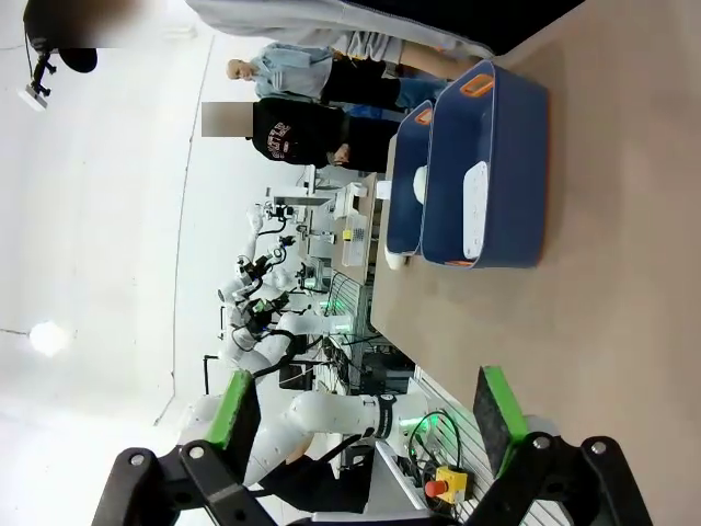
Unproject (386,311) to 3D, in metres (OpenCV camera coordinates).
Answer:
(0.099, 0.117, 1.115)

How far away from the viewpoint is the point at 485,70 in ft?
1.552

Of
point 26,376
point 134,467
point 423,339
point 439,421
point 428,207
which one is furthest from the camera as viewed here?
point 26,376

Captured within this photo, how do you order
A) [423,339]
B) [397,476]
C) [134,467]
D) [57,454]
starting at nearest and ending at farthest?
[134,467], [423,339], [397,476], [57,454]

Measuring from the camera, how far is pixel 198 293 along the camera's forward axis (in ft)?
16.442

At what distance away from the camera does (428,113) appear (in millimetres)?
716

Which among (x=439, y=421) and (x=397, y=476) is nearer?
(x=439, y=421)

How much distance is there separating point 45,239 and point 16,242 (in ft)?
1.602

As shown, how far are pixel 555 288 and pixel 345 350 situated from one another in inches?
81.77

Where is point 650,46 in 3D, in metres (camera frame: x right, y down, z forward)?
(0.302, -0.226, 0.270)

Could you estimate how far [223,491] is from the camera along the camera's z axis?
0.259 feet

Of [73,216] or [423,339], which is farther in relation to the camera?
[73,216]

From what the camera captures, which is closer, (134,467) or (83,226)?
(134,467)

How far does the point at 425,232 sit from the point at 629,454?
44.2 cm

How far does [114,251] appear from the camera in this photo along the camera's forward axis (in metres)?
4.595

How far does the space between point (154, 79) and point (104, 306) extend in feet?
10.364

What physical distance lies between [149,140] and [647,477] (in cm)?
560.2

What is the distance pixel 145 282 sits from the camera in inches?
187.02

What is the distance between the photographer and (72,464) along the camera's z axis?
116.13 inches

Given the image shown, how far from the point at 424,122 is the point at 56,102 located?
5799mm

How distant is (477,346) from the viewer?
0.605 metres

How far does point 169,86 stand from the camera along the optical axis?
4.604 meters

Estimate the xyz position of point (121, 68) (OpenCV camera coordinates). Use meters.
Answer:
(-3.209, -2.815, 4.367)
